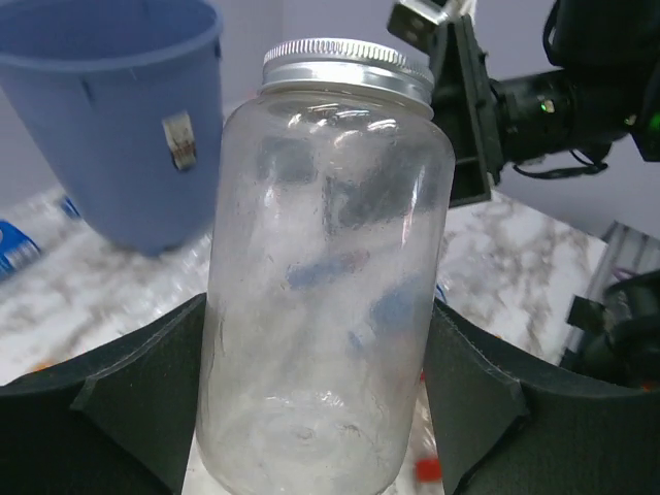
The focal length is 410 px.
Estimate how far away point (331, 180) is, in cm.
10.1
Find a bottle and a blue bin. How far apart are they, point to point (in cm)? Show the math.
Bottle: at (325, 278), depth: about 10.5 cm
Blue bin: at (113, 113), depth: about 38.9 cm
Gap across the image: about 25.5 cm
Depth gap = 38.9 - 10.5 = 28.4 cm
Total distance = sqrt(gap across the image^2 + depth gap^2) = sqrt(25.5^2 + 28.4^2) = 38.2 cm
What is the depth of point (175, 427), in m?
0.110
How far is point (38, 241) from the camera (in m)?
0.556
